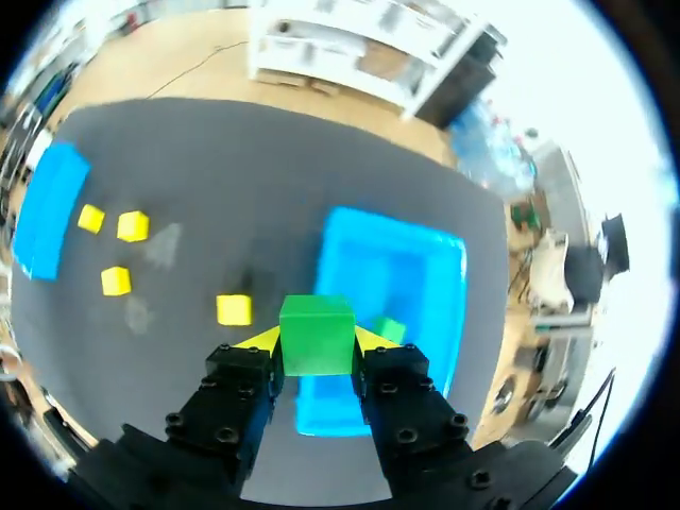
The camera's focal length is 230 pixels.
The offset in depth of point (299, 138) relative to the green cube at (316, 336) is 19.9 cm.
In camera coordinates, point (274, 111) has a depth of 29.9 cm.
The distance between the lens and point (259, 268) is 25.2 cm.
The distance separating the green cube at (316, 336) and point (299, 138) is roughly 28.3 cm.
